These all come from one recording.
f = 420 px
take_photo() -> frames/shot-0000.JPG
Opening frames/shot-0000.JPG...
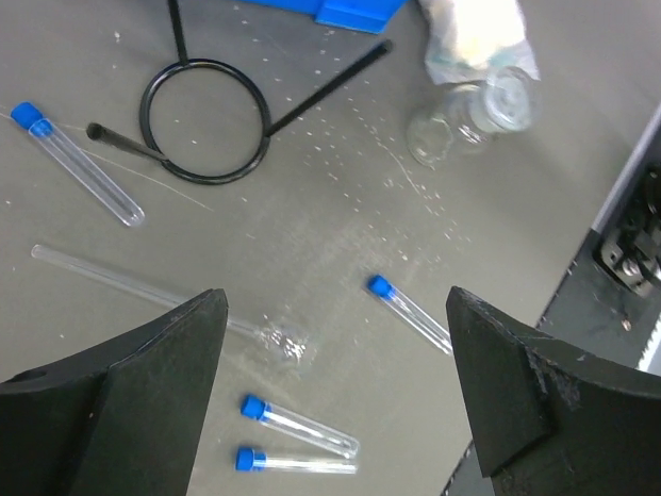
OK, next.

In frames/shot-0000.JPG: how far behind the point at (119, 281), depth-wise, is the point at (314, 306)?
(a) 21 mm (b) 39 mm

b

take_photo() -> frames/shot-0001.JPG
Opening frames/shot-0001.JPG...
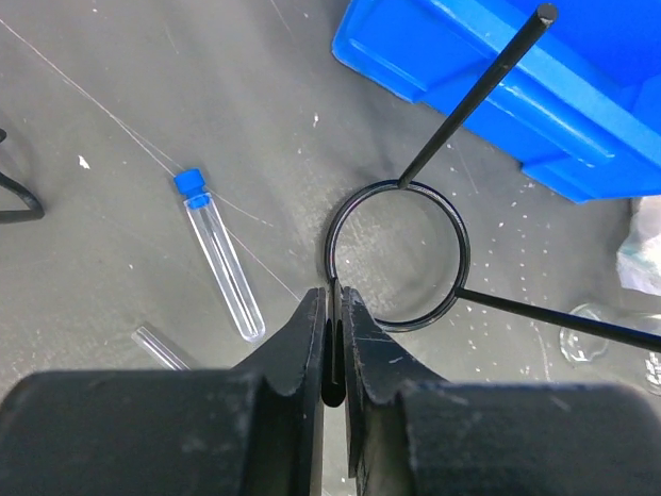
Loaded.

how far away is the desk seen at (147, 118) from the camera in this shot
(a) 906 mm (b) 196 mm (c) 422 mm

b

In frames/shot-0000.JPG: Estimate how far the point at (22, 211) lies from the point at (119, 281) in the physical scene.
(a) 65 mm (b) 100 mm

a

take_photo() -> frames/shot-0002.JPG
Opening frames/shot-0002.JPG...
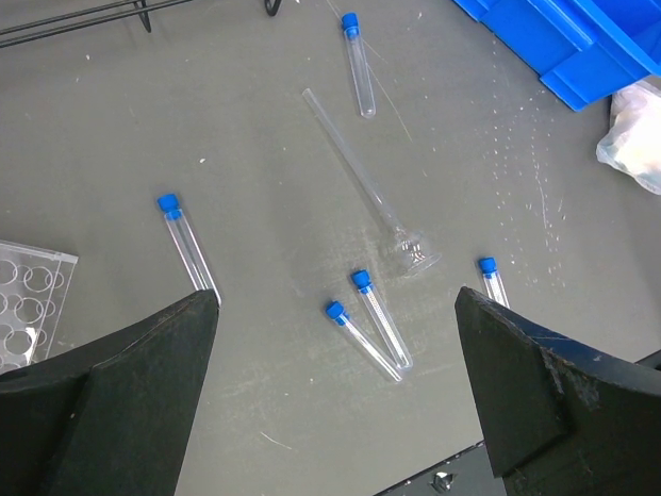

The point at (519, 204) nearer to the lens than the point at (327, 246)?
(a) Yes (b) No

b

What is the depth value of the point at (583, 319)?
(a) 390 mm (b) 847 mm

a

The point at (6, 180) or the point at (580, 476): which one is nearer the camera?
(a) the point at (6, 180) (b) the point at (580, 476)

b

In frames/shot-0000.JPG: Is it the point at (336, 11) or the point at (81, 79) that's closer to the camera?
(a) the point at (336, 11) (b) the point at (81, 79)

b

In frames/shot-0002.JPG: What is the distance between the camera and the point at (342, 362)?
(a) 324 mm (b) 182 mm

a

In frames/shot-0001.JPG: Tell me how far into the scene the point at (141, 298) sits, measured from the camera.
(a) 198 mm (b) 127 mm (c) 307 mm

a

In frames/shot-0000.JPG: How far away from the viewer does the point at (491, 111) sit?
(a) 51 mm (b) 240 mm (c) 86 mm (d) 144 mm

b

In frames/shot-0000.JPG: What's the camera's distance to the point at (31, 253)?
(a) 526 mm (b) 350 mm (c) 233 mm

c

